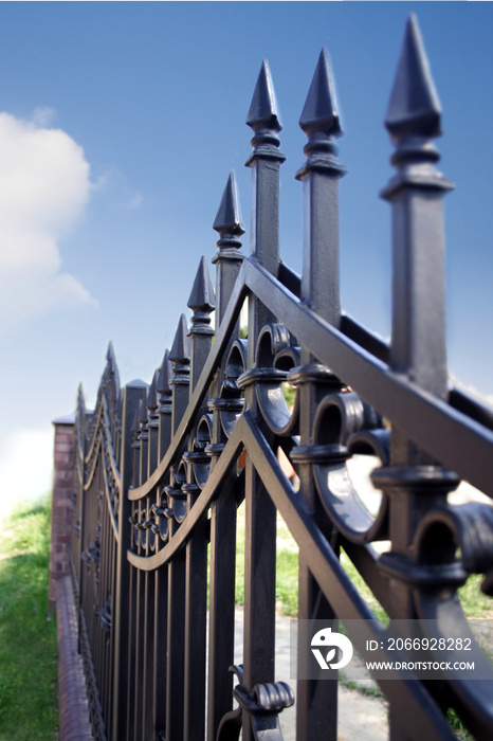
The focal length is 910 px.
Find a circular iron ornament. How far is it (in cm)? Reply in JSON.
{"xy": [332, 468], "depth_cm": 73.6}
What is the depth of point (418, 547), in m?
0.60
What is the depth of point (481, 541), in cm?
56.1
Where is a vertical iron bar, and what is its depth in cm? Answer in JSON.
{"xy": [416, 306], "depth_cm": 59.5}
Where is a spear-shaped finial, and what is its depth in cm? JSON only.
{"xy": [413, 91], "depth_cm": 59.3}
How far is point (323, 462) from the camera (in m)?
0.73
